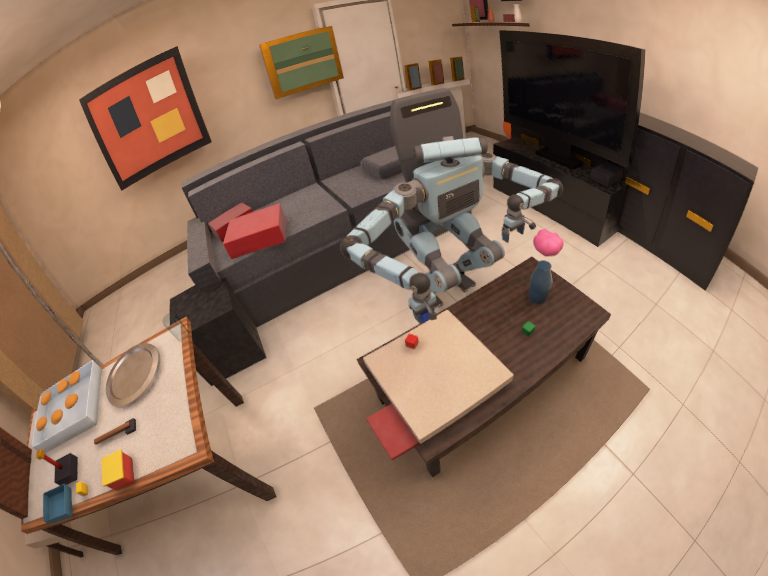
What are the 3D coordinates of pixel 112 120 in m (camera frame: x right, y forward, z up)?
(-2.596, 2.184, 1.602)

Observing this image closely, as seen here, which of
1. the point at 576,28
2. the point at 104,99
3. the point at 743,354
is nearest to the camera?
the point at 743,354

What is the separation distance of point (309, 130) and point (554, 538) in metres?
3.342

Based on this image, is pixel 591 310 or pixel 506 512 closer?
pixel 506 512

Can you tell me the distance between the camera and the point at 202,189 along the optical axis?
7.704 ft

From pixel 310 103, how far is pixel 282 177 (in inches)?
60.06

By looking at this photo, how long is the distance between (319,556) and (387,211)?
1730 mm

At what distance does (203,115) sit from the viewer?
117.14 inches

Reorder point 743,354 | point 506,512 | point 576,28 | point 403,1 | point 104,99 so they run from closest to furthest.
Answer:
point 506,512, point 743,354, point 104,99, point 576,28, point 403,1

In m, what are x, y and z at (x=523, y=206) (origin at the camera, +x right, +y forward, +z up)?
(0.617, 1.371, 0.361)

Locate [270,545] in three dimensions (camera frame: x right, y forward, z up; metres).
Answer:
(-0.591, 1.321, -1.341)

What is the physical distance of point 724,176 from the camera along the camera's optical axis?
54.74 inches

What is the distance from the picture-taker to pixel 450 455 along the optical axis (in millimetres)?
1569

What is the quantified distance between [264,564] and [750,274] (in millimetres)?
4455

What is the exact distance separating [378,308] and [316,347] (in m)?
0.527

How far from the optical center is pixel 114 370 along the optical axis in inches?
52.97

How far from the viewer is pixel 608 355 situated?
1.767 meters

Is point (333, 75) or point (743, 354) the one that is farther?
point (333, 75)

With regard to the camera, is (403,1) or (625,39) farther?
(403,1)

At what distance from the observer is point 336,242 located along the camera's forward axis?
2456 millimetres

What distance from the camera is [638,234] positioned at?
93.10 inches

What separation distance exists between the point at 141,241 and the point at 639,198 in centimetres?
524.2

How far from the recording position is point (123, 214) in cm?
303.4
